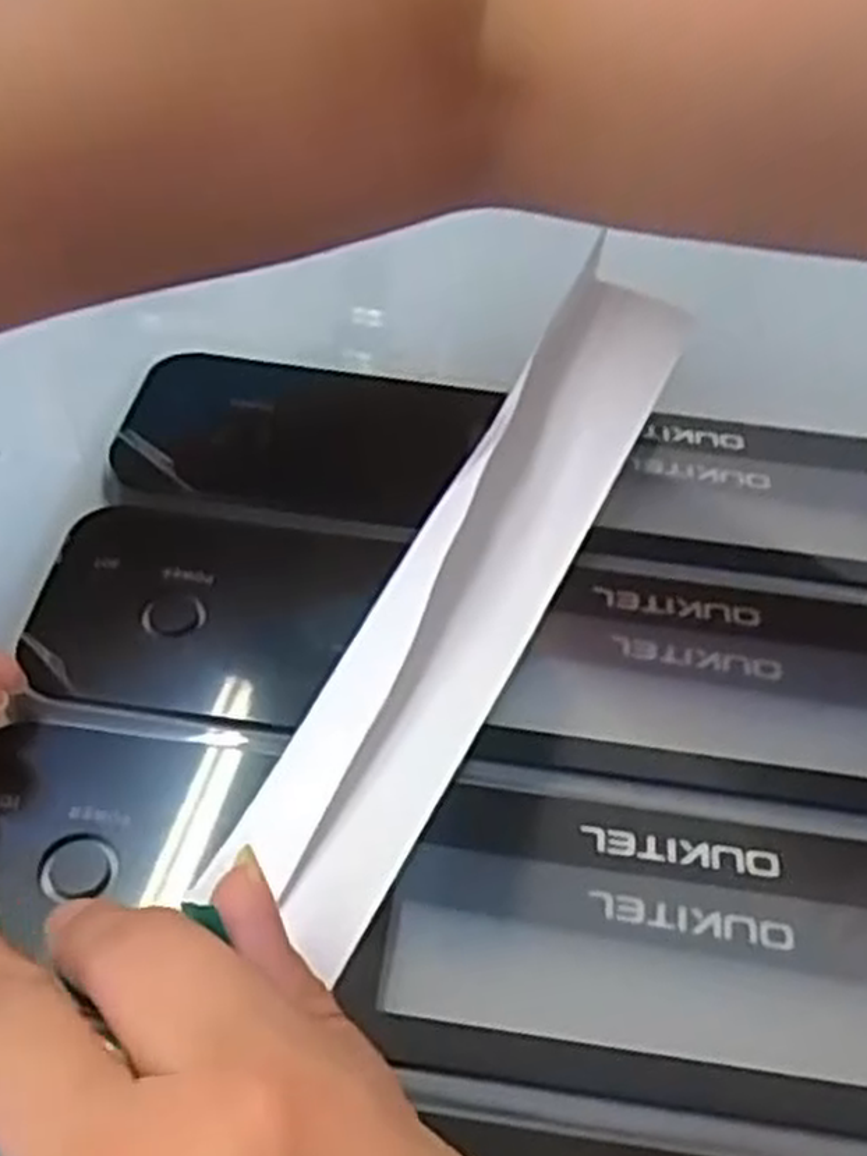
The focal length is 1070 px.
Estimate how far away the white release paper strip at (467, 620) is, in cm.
26.8
